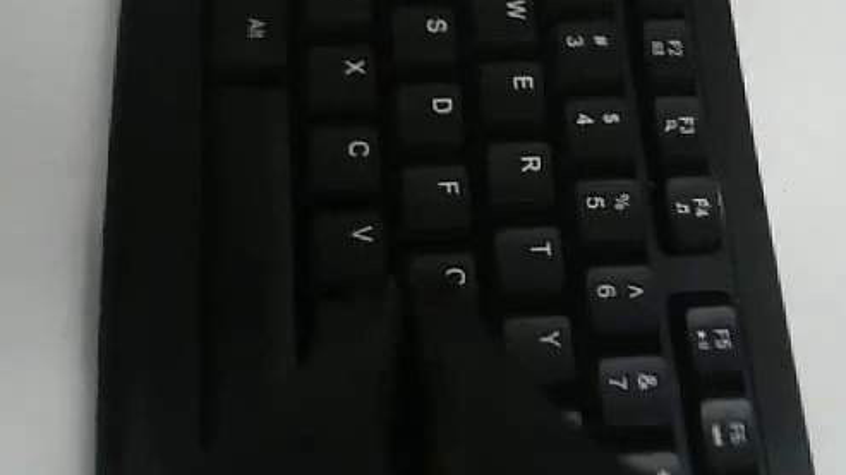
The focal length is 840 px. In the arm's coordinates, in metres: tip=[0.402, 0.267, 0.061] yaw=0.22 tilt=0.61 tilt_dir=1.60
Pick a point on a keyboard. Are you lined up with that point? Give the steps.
Keyboard: pixel (428, 45)
Spot straight below the gripper: (355, 371)
Offset right in the picture ≈ 0.013 m
Offset up in the picture ≈ 0.071 m
Picture right, in the arm's axes = (cos(yaw), sin(yaw)) = (cos(0.22), sin(0.22)) = (0.976, 0.218)
Picture up, in the arm's axes = (-sin(yaw), cos(yaw)) = (-0.218, 0.976)
Move = offset right * picture right + offset up * picture up = 0.013 * (0.976, 0.218) + 0.071 * (-0.218, 0.976) = (-0.003, 0.072) m
Goal = tip + move = (0.402, 0.267) + (-0.003, 0.072) = (0.399, 0.339) m
Distance to move = sqrt((-0.003)^2 + 0.072^2) = 0.072 m
Lined up (within 0.02 m)? 0.072 >= 0.02, so no
